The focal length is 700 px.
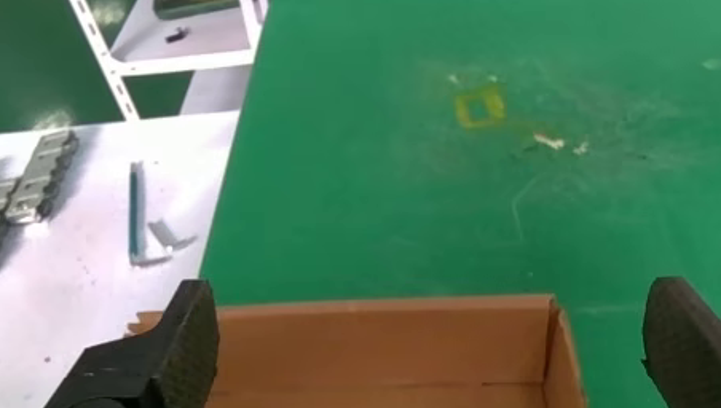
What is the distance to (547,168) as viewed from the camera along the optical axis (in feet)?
1.333

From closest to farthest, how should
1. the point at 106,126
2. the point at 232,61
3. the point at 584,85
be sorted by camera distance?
the point at 584,85 → the point at 106,126 → the point at 232,61

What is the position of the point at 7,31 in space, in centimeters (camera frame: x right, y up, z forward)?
(-119.8, 58.4, 243.1)

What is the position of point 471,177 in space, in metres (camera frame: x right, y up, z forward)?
(0.065, 0.015, 0.409)

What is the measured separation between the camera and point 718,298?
0.324 meters

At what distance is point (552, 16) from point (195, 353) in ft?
1.493

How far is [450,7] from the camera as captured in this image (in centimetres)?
55.2

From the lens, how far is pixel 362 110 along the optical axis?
0.472 m

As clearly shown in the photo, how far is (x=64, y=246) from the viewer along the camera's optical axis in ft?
1.916

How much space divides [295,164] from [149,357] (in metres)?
0.318

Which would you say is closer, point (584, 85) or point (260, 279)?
point (260, 279)

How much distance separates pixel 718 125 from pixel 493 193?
5.72 inches

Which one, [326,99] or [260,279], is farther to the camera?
[326,99]

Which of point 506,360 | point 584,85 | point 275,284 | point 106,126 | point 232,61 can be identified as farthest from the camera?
point 232,61

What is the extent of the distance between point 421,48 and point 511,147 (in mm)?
129

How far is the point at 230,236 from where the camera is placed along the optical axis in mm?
402

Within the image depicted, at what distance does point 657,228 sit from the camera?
1.185ft

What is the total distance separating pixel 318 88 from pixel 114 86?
3.906 ft

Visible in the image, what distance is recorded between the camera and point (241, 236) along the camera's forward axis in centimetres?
40.1

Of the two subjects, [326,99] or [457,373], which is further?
[326,99]

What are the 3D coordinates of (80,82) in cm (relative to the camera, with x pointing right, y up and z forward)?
(-83.9, 36.3, 213.8)

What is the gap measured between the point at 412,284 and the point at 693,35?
287 mm

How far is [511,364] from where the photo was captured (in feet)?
0.959
